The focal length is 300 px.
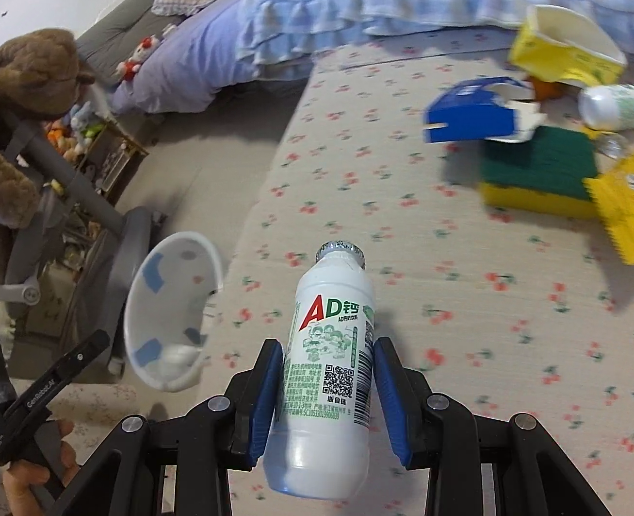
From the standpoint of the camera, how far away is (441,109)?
6.67 inches

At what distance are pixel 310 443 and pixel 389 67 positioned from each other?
34.4cm

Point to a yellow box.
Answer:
[564, 51]

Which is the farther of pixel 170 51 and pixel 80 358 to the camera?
pixel 170 51

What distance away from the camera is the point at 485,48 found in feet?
0.731

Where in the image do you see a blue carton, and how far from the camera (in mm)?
[472, 116], 154 mm

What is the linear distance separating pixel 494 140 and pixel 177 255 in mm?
372

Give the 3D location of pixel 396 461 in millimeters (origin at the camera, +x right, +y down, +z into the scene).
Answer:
(47, 122, 145)

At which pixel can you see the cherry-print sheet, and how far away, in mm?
(472, 342), 154 mm

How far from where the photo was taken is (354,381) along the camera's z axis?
0.323ft

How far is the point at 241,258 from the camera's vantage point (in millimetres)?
265

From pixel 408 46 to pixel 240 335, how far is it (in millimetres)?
349

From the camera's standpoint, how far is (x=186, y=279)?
1.339 feet

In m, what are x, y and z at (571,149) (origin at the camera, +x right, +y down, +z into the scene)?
(0.163, -0.073, 0.132)

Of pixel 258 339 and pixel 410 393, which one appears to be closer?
pixel 410 393

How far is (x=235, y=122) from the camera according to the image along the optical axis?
1010 mm

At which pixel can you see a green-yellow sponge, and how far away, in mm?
(535,167), 143 mm

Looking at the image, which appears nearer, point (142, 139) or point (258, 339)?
point (258, 339)

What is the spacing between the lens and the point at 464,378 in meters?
0.148

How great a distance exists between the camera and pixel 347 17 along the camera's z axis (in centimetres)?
27.4

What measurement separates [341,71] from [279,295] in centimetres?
27.3

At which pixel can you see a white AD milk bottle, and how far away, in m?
(332, 367), 0.099 m
